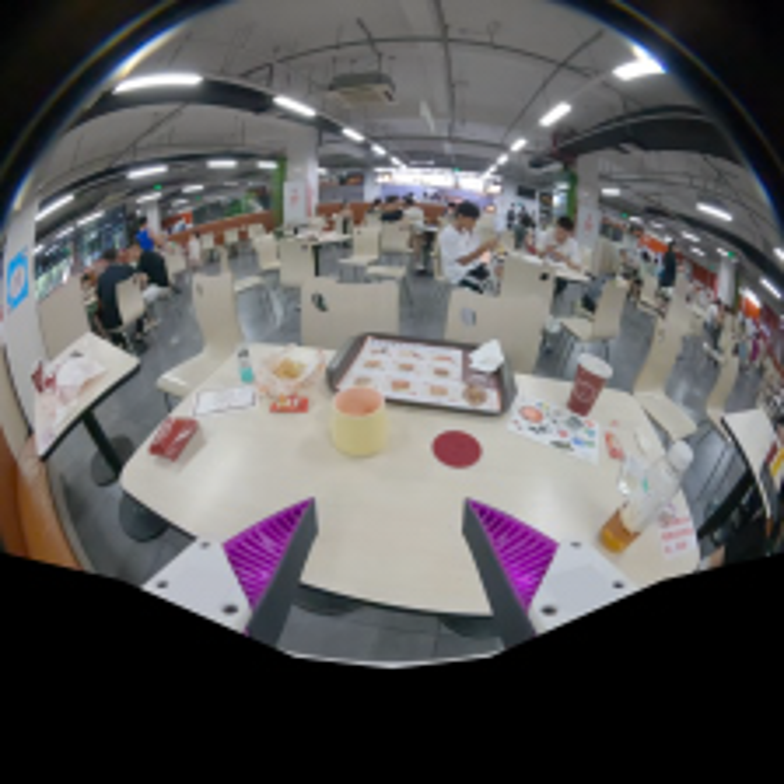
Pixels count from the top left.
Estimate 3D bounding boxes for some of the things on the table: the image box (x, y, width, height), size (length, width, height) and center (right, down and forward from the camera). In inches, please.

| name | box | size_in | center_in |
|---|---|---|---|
| yellow cup | [329, 388, 59, 70] | [3.7, 3.6, 3.6] | [-2.2, 2.1, 20.5] |

